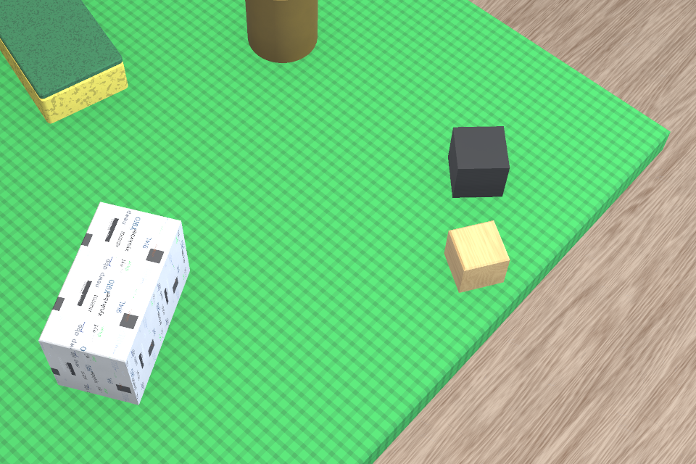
Tell me the distance from the camera to the box seen at <117, 303>. Answer in millimeters. Number only. Answer: 781
Estimate the true distance between pixel <394, 5> and pixel <17, 291>. Answer in millimeters. Number only. Answer: 417
Of the two, pixel <683, 249> and pixel <6, 56>, which is closest to the camera? Answer: pixel <6, 56>
depth from camera for the cube seen at <478, 162>
Answer in millimeters. Number only. Answer: 892
What's the distance to the block seen at <476, 256> from the camera position, in millimeters? Number only. Answer: 852
what is distance of pixel <582, 90> to the camera
Answer in millimeters. Number only. Answer: 984
